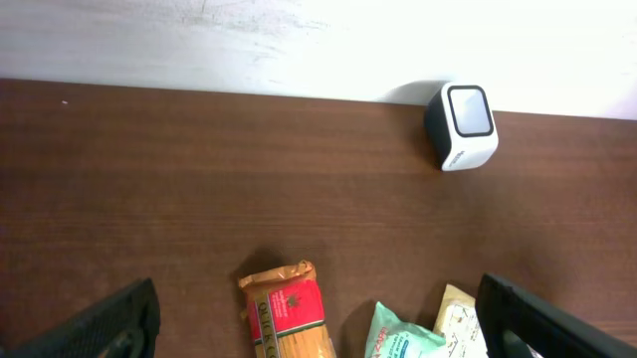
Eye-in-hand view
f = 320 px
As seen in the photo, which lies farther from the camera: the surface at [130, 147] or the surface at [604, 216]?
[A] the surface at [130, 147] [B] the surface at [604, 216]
B
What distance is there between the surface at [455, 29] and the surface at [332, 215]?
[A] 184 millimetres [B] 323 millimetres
B
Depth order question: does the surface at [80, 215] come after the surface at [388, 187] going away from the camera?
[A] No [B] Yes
A
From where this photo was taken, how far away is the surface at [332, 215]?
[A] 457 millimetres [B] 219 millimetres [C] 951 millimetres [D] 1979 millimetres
A
